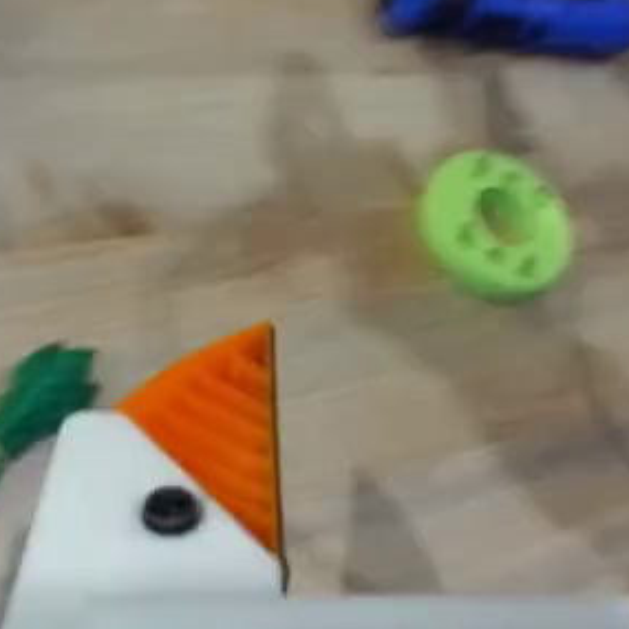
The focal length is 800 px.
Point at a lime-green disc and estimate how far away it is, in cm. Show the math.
Pixel: (495, 221)
Endpoints: (438, 168), (553, 284)
Size in the image = √((553 − 438)² + (284 − 168)²) = 163 px
Real size ≈ 8.8 cm
Distance = focal length × real size / size in the image = 800 × 8.8 / 163 = 43.2 cm
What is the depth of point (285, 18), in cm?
47.1
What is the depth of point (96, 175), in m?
0.383
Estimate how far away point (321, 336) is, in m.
0.391
